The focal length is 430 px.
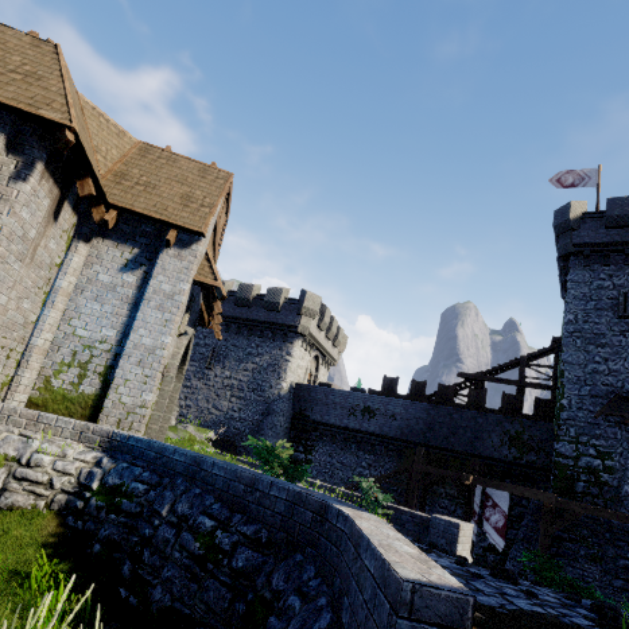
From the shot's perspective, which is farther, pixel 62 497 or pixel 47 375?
pixel 47 375

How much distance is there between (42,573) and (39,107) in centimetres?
827

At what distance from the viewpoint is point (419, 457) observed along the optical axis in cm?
2411

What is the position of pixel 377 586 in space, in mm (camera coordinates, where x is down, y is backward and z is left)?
(1821, -2807, -423)

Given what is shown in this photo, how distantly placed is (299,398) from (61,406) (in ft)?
74.9

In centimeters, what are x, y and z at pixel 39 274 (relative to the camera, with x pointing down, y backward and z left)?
(-89, -1007, 623)

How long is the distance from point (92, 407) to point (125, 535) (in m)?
4.46

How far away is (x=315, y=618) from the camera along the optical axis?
3790mm

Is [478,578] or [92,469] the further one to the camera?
[92,469]

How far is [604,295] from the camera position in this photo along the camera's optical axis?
78.0 ft

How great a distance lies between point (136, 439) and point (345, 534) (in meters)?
5.67

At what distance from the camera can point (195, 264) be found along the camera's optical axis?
11837 millimetres

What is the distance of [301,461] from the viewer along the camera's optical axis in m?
31.0

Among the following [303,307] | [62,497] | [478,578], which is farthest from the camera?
[303,307]

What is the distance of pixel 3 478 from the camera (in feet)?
25.9

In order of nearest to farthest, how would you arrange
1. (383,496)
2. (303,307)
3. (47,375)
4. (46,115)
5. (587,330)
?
(46,115) < (47,375) < (383,496) < (587,330) < (303,307)

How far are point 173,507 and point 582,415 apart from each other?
74.0 feet

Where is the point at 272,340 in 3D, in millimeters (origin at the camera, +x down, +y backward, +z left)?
(2022, -33028, 3167)

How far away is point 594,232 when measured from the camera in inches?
978

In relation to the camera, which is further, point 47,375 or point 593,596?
point 47,375

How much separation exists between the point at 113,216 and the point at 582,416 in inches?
925

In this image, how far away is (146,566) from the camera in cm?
645

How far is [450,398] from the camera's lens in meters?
28.5
